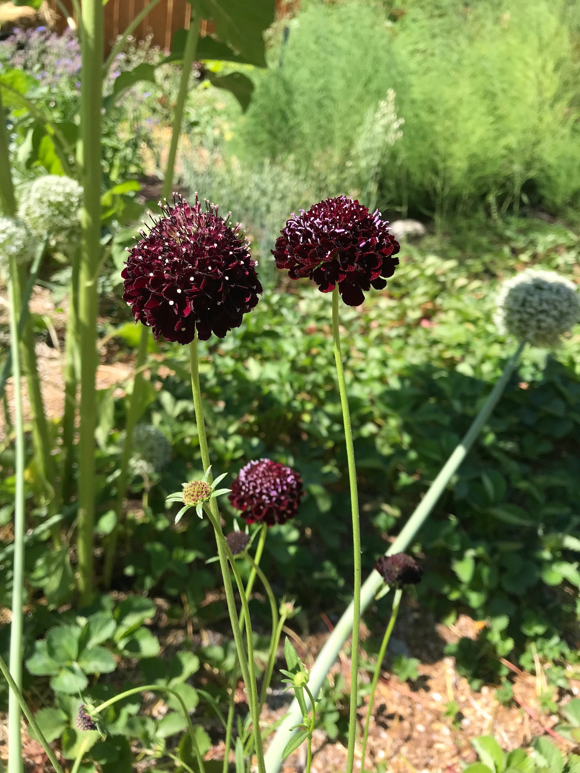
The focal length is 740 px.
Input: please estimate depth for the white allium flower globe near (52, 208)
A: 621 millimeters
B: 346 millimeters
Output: A: 621 millimeters
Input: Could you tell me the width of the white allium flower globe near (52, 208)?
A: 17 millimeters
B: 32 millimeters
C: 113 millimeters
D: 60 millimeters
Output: D: 60 millimeters
